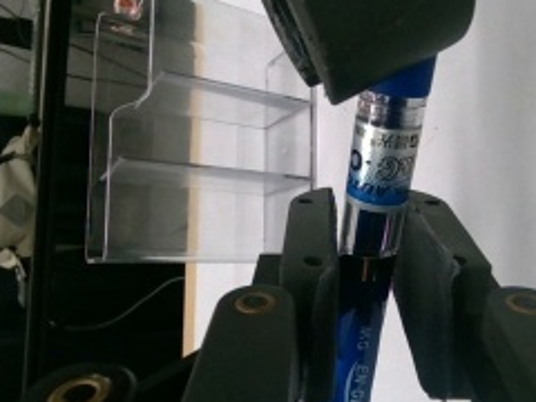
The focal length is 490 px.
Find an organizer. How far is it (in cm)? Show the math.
Location: (202, 97)
Edge pixels: (198, 259), (207, 0)
Span in pixels = sqrt((207 - 198)^2 + (259 - 0)^2) = 259 px
Physical span: about 12.3 cm
Distance from the camera = focal length * physical span / span in pixels = 490 * 12.3 / 259 = 23.3 cm
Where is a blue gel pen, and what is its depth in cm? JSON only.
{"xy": [389, 115], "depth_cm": 7.5}
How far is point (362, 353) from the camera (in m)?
0.099
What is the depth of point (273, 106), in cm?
24.6
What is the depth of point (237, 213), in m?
0.232
